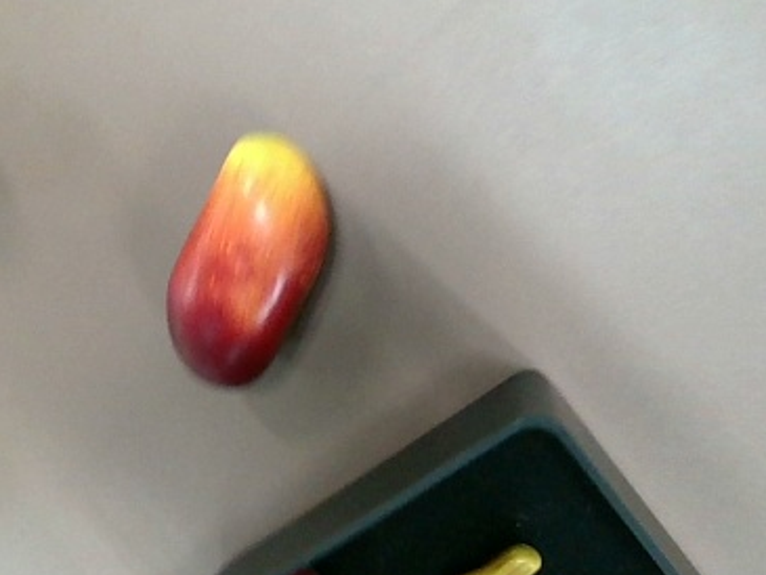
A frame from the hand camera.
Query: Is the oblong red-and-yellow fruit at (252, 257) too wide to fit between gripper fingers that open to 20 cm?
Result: No.
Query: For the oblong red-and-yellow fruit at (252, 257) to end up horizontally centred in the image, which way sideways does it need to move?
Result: right
